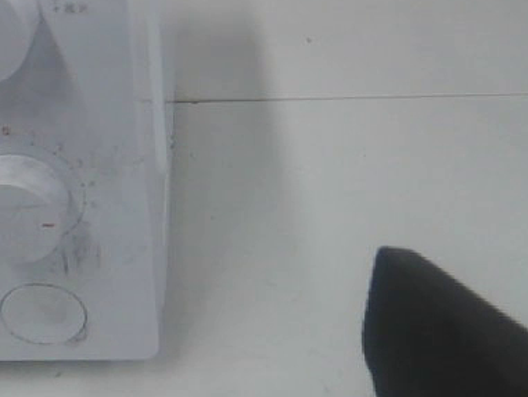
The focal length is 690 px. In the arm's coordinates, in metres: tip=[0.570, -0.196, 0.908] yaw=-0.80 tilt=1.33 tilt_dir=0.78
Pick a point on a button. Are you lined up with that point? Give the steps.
Button: pixel (43, 314)
Spot straight below the gripper: below the image
Error right in the image ≈ -0.050 m
Error up in the image ≈ 0.110 m
Image right, in the arm's axes = (cos(yaw), sin(yaw)) = (cos(-0.80), sin(-0.80)) = (0.697, -0.717)
Image up, in the arm's axes = (-sin(yaw), cos(yaw)) = (0.717, 0.697)
Move = error right × image right + error up × image up = -0.050 × (0.697, -0.717) + 0.110 × (0.717, 0.697) = (0.044, 0.113) m
New position = tip + move = (0.570, -0.196) + (0.044, 0.113) = (0.614, -0.083) m
Distance to move = √(0.044² + 0.113²) = 0.121 m
Lined up (within 0.02 m)? 0.121 ≥ 0.02, so no
